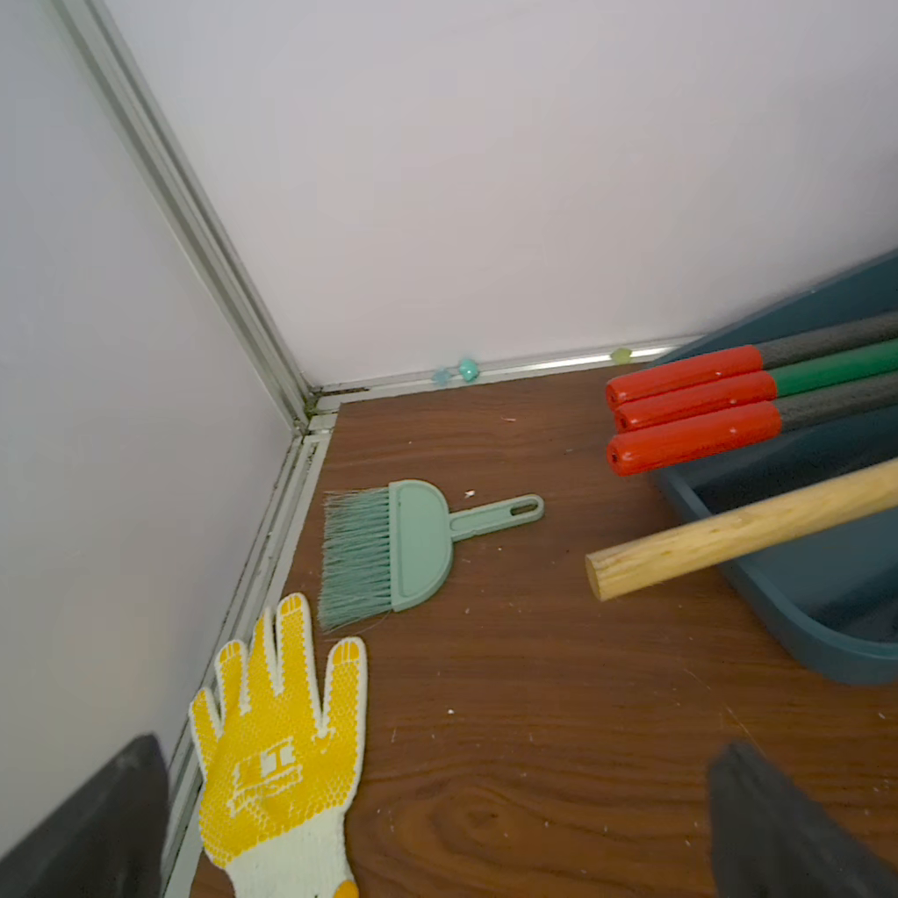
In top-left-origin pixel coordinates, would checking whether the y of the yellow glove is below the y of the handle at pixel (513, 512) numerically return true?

no

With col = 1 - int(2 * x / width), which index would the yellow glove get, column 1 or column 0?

column 1

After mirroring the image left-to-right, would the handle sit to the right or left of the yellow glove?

left

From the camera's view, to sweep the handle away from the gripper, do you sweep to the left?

no

